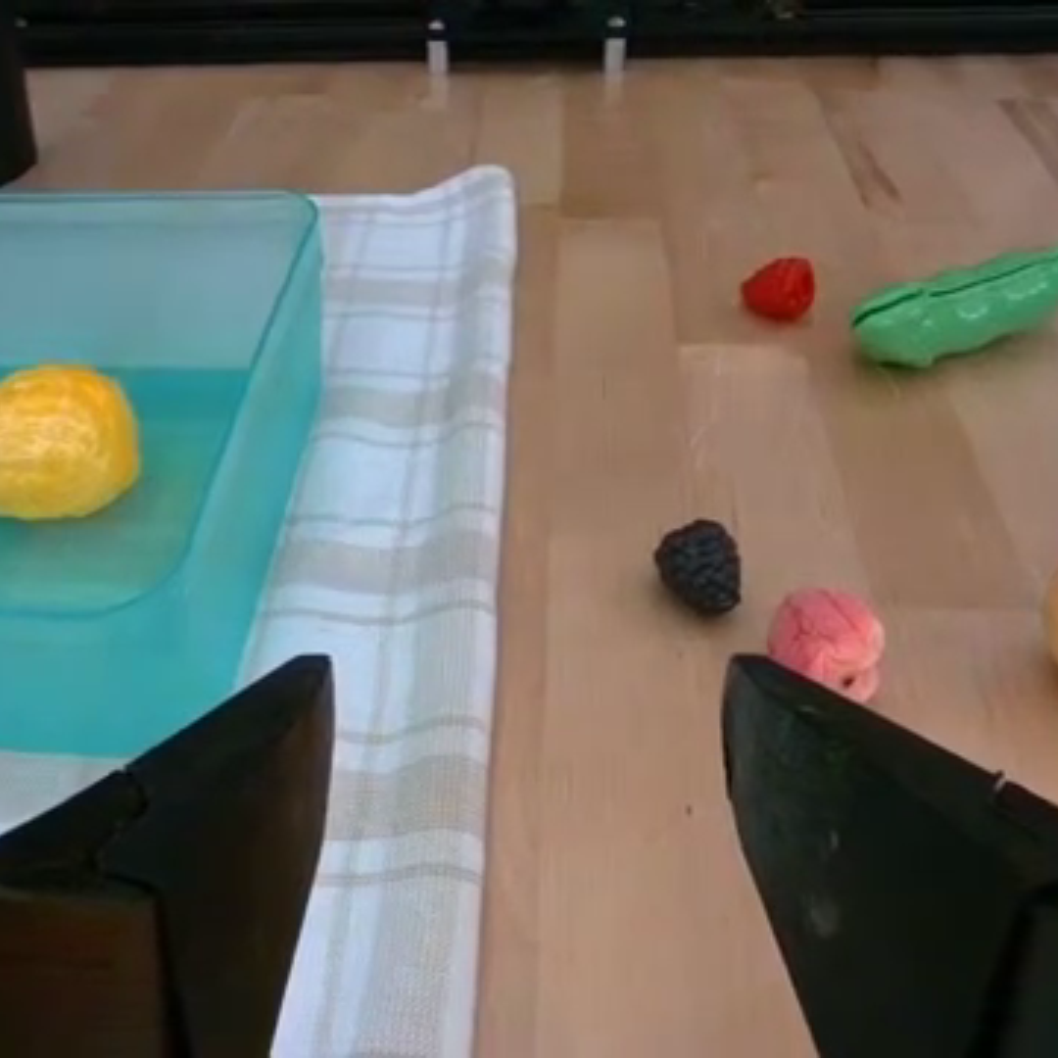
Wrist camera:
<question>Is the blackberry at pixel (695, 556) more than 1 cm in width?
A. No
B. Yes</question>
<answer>B.</answer>
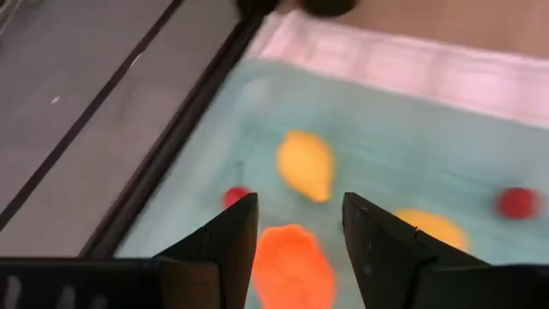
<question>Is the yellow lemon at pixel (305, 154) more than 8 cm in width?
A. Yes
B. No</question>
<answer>B.</answer>
